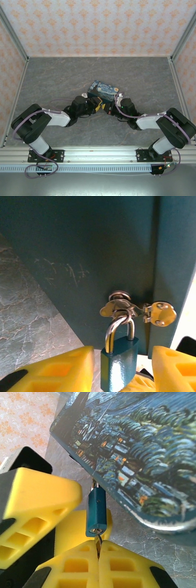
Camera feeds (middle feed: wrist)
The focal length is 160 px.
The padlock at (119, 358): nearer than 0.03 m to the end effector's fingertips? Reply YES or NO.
YES.

